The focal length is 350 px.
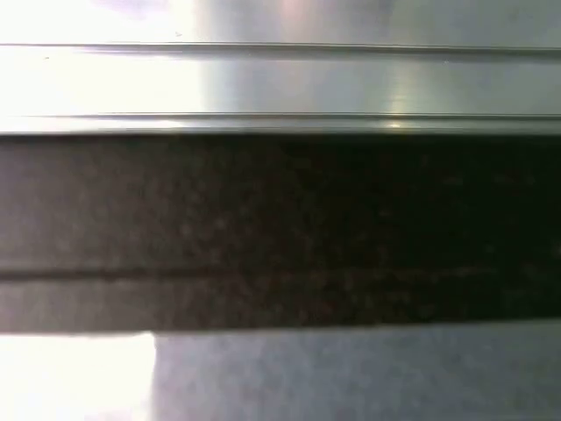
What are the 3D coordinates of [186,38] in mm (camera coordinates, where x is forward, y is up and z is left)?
(193, 100, 52)

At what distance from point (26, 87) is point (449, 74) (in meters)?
0.240

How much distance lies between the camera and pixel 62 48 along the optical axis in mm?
192

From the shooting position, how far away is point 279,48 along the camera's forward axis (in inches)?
7.67

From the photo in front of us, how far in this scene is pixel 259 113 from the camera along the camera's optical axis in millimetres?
197

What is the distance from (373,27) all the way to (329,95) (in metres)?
0.046

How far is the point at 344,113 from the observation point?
0.653 feet

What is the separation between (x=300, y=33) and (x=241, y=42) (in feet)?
0.109

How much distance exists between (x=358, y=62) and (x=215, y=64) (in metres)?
0.082

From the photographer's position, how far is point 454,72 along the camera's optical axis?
19.9cm

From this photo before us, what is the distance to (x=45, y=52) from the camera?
0.192m

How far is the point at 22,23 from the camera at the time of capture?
191 millimetres

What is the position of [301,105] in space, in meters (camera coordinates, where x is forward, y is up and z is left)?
(0.198, 0.064, -0.013)

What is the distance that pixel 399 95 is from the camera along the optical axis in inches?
7.85

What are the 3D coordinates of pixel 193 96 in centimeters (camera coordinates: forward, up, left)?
(19.6, 6.8, 4.8)

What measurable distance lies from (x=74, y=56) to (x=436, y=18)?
20.6 cm

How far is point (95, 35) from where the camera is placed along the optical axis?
0.629 ft

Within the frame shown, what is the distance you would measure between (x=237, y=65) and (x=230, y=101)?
0.067 feet
